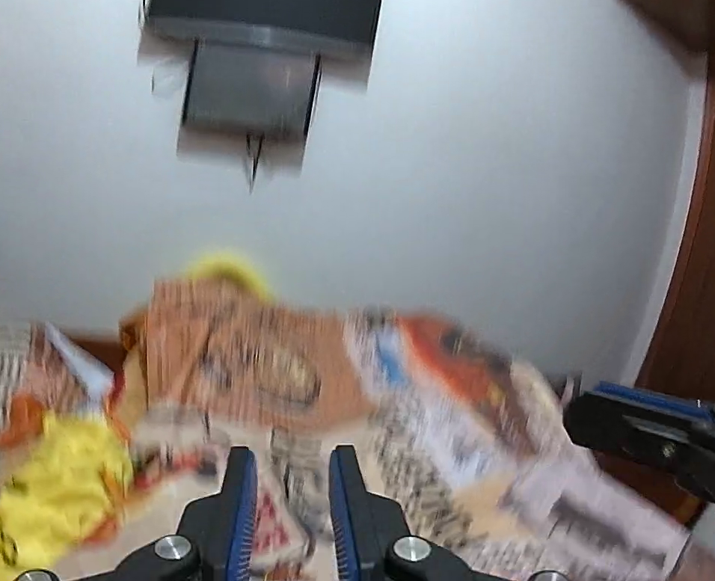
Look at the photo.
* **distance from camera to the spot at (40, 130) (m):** 1.21
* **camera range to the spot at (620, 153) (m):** 1.77
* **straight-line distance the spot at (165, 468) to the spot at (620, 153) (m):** 2.11
